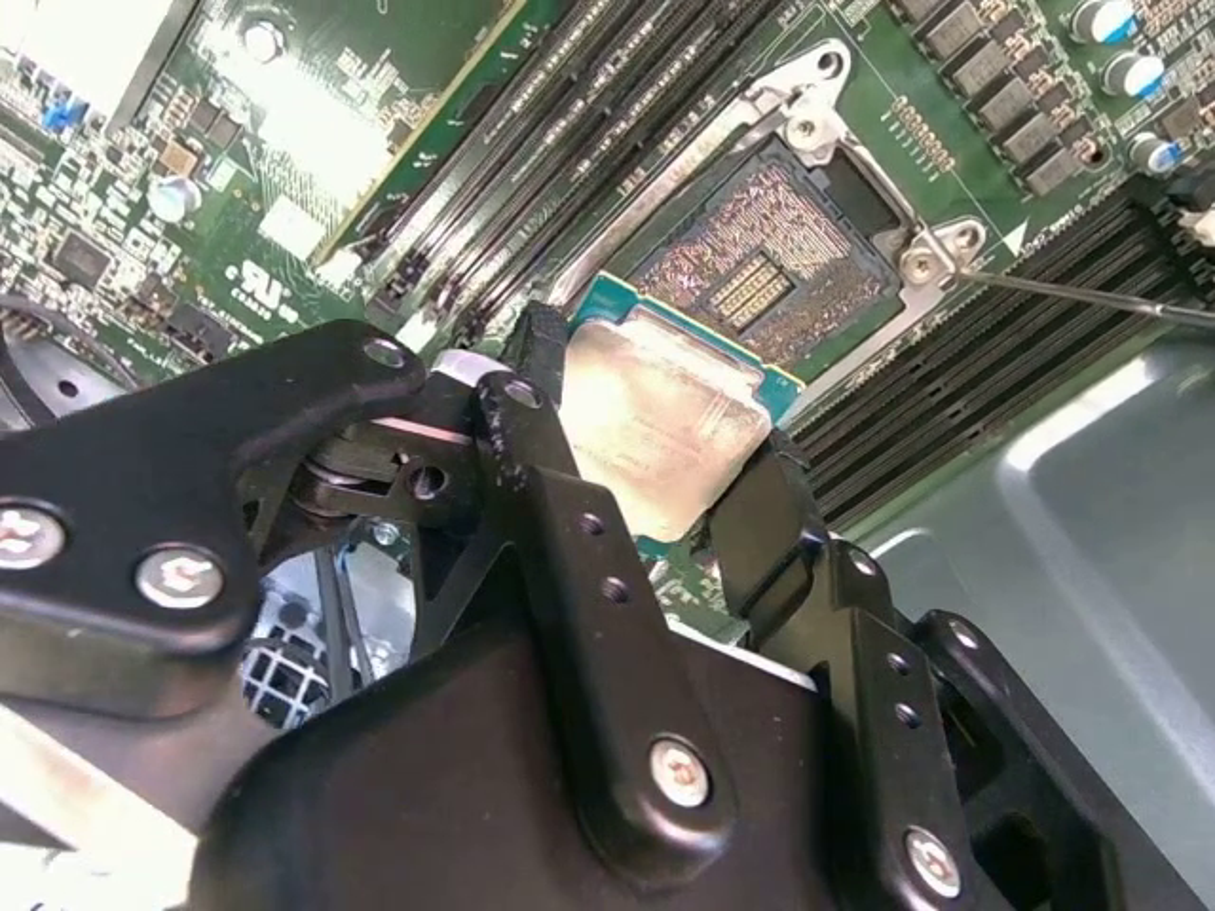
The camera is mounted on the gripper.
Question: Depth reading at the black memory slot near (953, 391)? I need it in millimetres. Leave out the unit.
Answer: 209

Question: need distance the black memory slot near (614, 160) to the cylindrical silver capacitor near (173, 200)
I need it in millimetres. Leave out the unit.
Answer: 106

